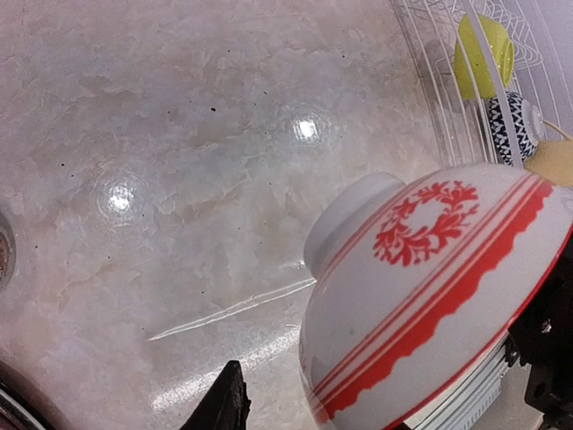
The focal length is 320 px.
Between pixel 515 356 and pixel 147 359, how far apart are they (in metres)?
0.59

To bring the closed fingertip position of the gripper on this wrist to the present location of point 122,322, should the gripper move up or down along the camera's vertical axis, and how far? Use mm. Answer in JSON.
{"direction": "down", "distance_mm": 33}

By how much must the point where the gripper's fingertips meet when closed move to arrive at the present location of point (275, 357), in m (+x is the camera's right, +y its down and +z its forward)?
(-0.012, 0.077, 0.171)

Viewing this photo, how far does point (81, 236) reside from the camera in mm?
203

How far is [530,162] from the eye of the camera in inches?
15.56

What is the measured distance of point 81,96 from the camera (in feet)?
0.66

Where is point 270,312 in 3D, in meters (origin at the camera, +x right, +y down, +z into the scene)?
(-0.014, 0.083, 0.264)

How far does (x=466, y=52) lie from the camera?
0.865 ft

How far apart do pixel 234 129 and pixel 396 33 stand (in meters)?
0.25

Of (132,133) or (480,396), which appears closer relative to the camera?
(132,133)

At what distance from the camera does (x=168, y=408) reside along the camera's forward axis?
225mm

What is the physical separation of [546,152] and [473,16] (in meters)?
0.28

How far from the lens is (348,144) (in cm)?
29.6

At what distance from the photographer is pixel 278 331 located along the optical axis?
26.6cm

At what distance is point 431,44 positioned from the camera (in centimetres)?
35.6

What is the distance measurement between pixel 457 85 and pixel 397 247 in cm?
32.1

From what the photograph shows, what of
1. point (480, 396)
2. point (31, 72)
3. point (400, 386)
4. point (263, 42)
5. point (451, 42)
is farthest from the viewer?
point (480, 396)

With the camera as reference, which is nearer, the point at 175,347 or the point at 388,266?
the point at 388,266

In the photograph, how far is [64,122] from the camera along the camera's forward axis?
19.6 centimetres

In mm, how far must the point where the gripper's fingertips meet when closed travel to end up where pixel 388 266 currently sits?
53

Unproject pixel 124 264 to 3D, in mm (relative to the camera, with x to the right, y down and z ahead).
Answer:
(-124, 37, 217)

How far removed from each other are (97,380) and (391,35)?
46.8cm

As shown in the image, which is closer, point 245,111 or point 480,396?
point 245,111

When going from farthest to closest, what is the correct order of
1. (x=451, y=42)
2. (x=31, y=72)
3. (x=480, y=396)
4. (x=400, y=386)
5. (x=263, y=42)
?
(x=480, y=396), (x=451, y=42), (x=263, y=42), (x=31, y=72), (x=400, y=386)

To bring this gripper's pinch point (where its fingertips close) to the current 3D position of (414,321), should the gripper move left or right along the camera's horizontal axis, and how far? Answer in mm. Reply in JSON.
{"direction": "right", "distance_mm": 23}

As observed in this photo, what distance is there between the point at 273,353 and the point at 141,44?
0.29 metres

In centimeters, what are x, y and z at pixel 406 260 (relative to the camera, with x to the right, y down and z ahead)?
(2.5, 0.9, 6.4)
